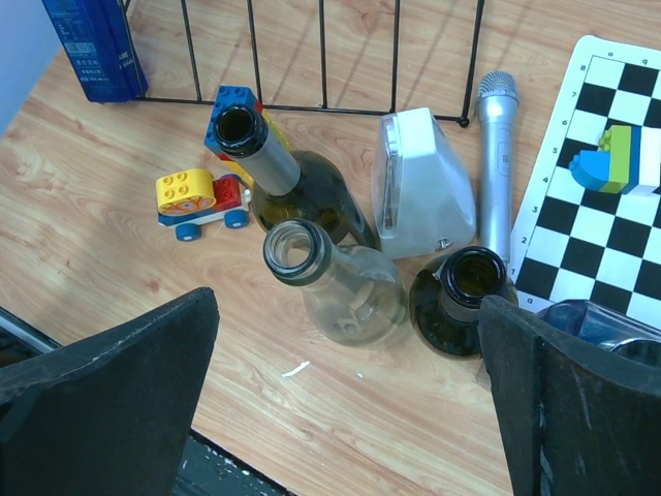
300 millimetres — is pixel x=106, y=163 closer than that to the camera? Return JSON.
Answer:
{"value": false}
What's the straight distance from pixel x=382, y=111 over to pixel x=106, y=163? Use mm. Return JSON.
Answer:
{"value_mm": 378}
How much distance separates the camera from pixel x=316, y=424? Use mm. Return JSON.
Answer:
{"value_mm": 473}
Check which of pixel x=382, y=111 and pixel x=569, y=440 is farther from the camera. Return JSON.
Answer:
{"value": "pixel x=382, y=111"}
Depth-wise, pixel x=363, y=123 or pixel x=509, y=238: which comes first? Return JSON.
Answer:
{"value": "pixel x=509, y=238"}
